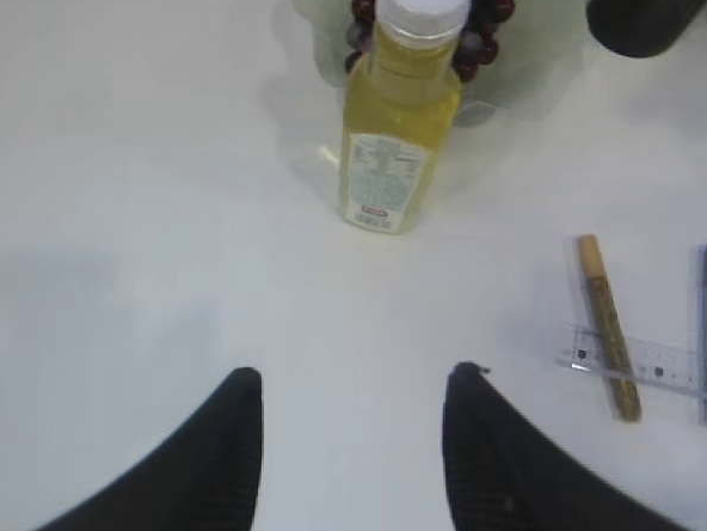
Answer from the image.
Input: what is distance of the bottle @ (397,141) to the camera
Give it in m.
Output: About 0.312 m
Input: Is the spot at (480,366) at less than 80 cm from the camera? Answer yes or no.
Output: Yes
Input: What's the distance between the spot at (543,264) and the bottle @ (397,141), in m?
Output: About 0.174 m
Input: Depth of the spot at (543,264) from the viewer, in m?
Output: About 0.425 m
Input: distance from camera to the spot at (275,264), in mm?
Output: About 417 mm
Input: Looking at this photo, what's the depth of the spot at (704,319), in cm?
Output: About 41.5 cm
